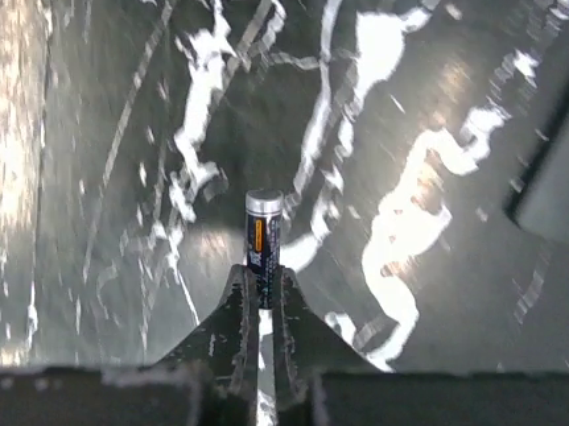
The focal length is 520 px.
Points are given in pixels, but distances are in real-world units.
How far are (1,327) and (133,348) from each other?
1.74 inches

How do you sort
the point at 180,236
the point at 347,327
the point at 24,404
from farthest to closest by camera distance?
the point at 347,327
the point at 180,236
the point at 24,404

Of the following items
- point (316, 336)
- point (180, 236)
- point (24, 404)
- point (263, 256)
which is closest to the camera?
point (24, 404)

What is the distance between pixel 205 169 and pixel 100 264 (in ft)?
0.154

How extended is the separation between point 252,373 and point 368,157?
0.098m

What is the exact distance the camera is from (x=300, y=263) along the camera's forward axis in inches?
6.82

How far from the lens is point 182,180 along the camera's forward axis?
157 millimetres

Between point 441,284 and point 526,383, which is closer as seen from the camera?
point 526,383

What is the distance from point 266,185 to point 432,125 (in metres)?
0.054

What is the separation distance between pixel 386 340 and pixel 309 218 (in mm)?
59

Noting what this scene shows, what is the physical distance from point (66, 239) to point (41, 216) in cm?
1.0

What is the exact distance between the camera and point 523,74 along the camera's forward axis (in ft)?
0.510

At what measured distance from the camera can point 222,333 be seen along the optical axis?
0.095 metres

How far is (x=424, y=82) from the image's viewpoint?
15.3cm

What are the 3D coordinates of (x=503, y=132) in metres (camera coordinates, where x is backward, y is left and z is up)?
(-0.163, -0.068, 0.025)

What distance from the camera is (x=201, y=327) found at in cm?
9.9

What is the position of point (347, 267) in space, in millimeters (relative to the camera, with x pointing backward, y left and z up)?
(-176, -21, -18)

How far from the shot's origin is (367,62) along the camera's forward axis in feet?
0.488

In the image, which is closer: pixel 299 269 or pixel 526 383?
pixel 526 383

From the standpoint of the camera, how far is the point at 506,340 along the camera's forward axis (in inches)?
7.78

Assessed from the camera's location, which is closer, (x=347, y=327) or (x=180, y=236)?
(x=180, y=236)

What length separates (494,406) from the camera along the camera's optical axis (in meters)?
0.033

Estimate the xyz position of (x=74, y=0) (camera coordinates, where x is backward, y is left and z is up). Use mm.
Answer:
(-133, 55, 55)
